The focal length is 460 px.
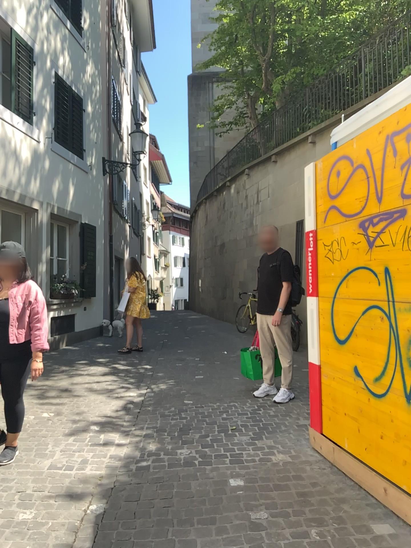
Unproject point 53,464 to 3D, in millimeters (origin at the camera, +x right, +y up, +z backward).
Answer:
(-1089, -1369, -3268)

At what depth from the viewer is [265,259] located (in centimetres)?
494

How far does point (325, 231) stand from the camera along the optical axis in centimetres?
328

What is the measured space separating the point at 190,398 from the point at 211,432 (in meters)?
1.12

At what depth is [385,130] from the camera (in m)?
2.50

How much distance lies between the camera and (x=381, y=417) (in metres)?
2.62

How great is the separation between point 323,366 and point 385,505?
103 centimetres

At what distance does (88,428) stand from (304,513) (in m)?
2.20

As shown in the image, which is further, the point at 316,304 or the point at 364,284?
the point at 316,304

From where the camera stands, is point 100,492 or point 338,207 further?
point 338,207

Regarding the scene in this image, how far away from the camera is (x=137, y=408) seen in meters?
4.62

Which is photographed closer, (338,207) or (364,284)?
(364,284)

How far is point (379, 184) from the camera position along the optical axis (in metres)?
2.60

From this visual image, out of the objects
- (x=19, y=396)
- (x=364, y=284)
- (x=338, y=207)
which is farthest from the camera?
(x=19, y=396)

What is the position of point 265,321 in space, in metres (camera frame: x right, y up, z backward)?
(0.64, -0.53, -4.98)

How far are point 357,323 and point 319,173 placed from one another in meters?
1.15

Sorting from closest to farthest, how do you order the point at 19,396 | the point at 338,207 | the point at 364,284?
the point at 364,284 < the point at 338,207 < the point at 19,396

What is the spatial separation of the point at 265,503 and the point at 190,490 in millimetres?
477

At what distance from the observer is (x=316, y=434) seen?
339cm

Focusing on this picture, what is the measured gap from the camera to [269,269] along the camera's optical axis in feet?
16.1

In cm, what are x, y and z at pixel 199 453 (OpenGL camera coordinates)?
(-5, -134, -340)

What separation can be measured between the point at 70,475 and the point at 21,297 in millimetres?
1268

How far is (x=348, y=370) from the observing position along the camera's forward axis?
9.69 feet
